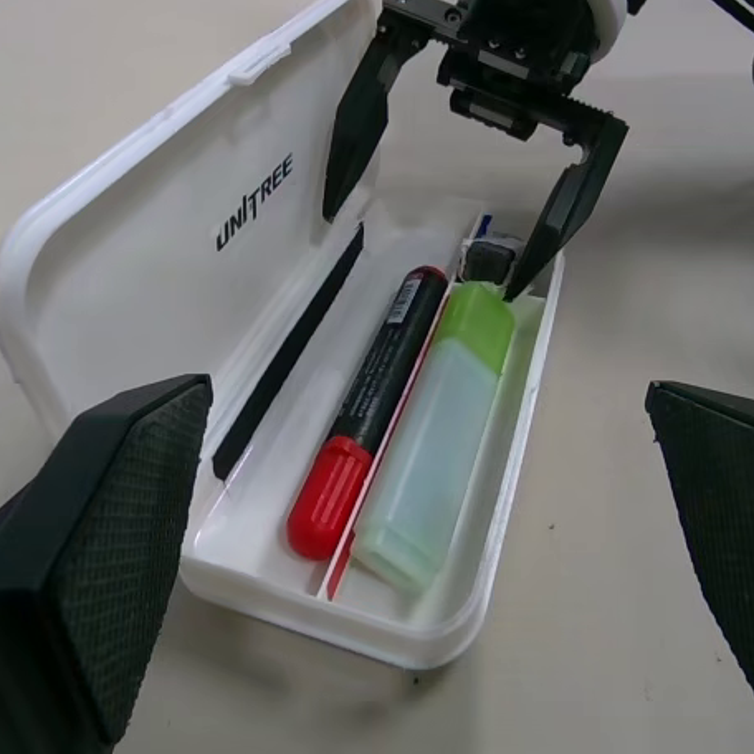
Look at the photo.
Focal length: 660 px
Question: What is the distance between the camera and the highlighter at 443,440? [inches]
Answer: about 7.6 in

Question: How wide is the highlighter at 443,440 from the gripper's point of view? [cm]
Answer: about 2.5 cm

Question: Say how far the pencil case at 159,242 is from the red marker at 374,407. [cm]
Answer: about 8.0 cm

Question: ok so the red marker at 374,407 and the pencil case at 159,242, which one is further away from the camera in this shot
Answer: the red marker

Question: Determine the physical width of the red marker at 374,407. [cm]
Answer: about 1.5 cm

